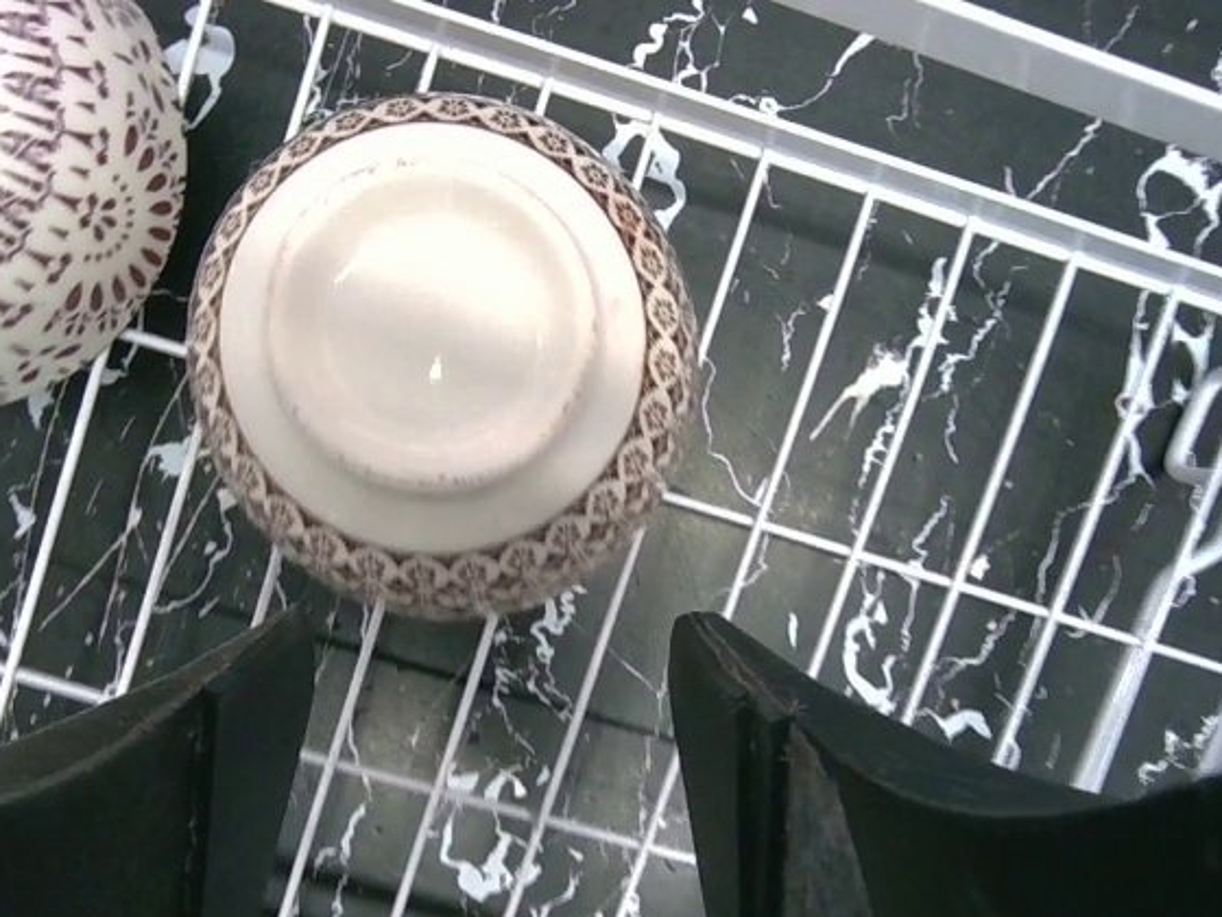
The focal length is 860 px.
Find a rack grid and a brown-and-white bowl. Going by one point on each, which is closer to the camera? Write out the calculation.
Rack grid: pixel (655, 108), depth ≈ 19.3 cm
Brown-and-white bowl: pixel (441, 326), depth ≈ 13.9 cm
Comparison: 13.9 < 19.3
Closer to the camera: brown-and-white bowl
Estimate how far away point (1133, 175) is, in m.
0.247
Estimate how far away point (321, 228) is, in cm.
13.8
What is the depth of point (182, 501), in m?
0.241
